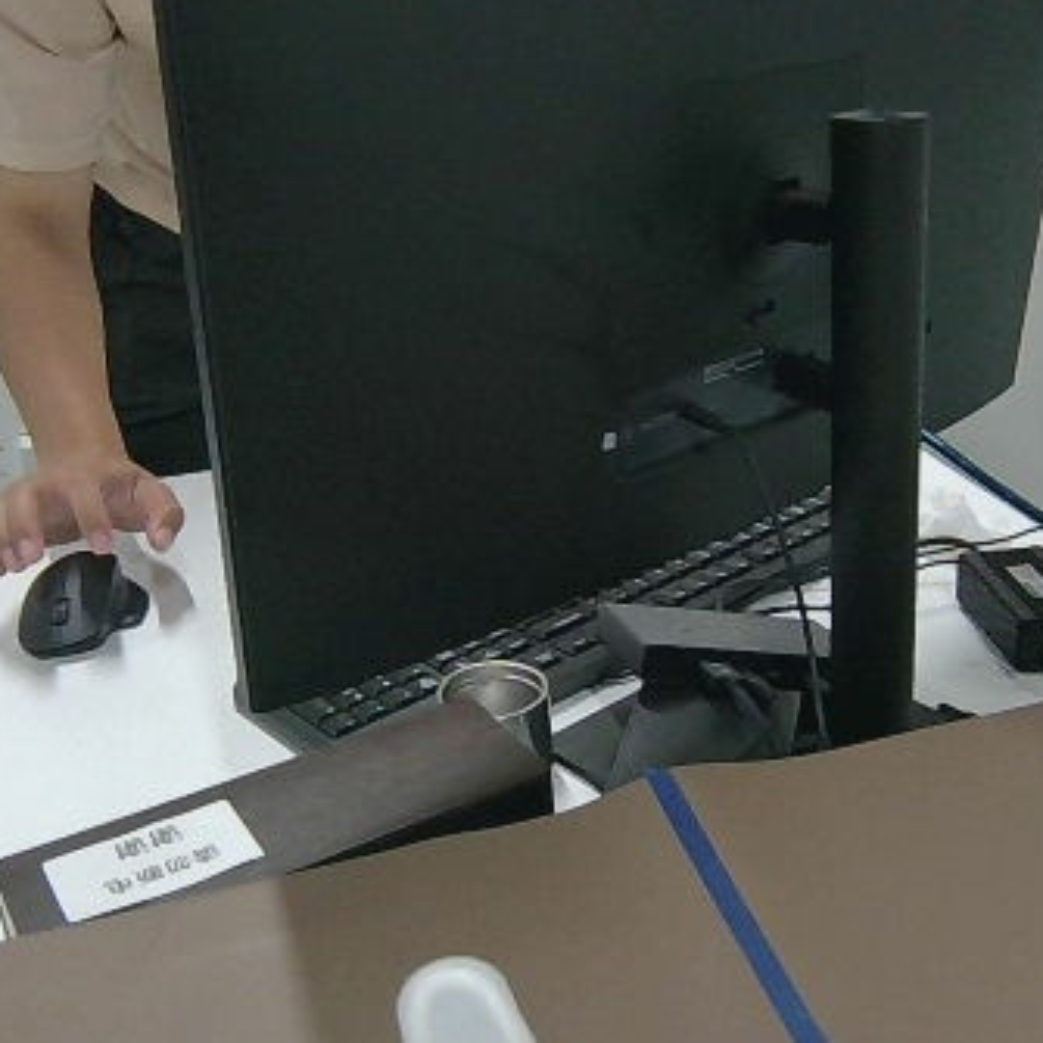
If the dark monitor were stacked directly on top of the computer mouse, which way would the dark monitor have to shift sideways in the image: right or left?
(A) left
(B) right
A
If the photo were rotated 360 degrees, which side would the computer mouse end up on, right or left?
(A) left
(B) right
A
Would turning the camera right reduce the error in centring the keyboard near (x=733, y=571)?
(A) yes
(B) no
A
